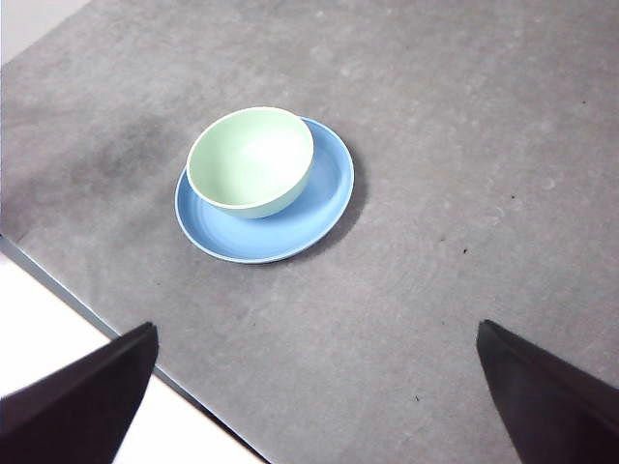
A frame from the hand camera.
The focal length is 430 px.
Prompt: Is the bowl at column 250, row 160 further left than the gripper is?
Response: Yes

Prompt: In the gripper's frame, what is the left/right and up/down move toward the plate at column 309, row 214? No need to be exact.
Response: 1 cm to the left, then 8 cm down

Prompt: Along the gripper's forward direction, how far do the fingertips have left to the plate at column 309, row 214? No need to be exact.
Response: 33 cm

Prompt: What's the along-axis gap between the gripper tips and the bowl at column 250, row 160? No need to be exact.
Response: 39 cm

